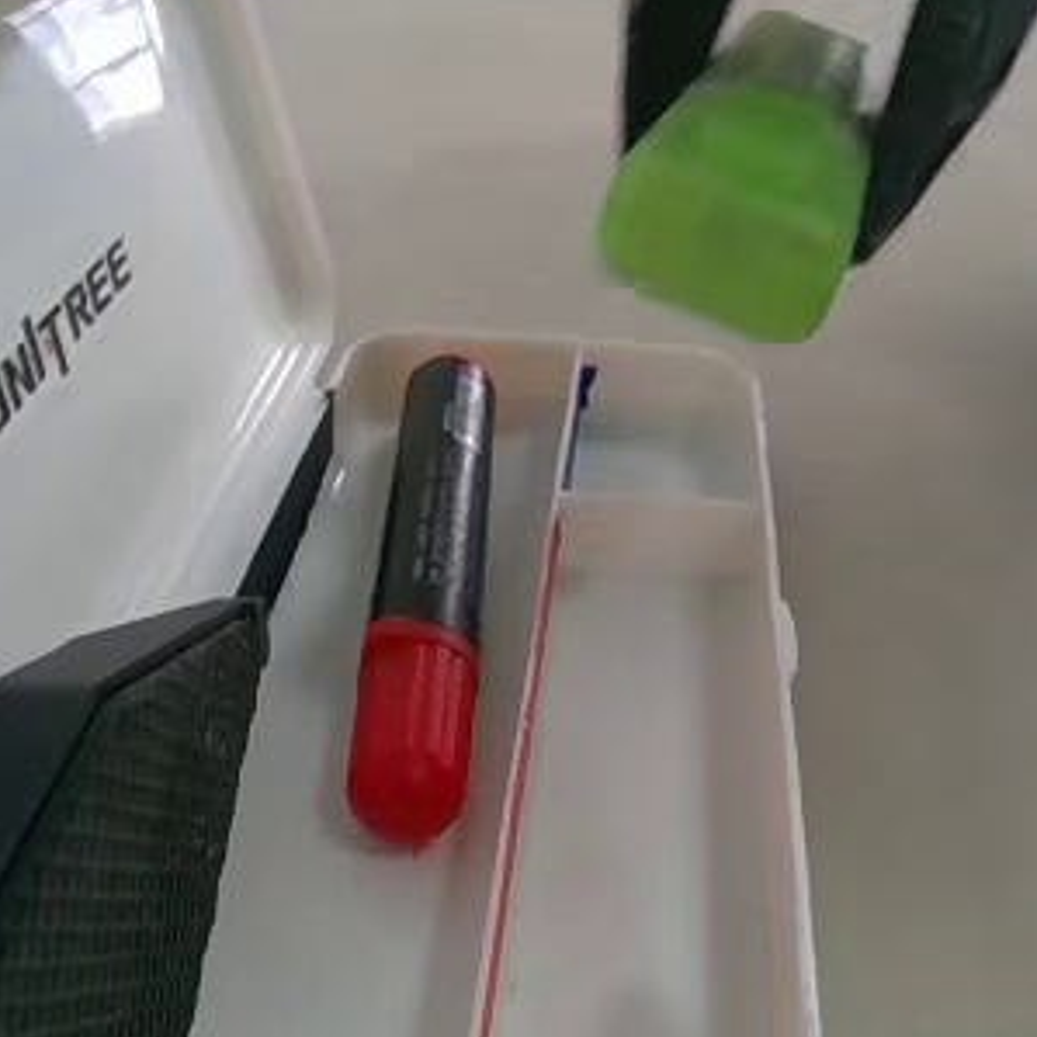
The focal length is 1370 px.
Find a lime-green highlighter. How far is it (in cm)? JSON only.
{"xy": [730, 209], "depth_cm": 18.2}
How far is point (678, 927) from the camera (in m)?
0.181
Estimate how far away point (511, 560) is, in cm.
24.4
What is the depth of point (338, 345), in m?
0.319
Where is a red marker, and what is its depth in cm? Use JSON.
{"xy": [421, 636], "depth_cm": 20.9}
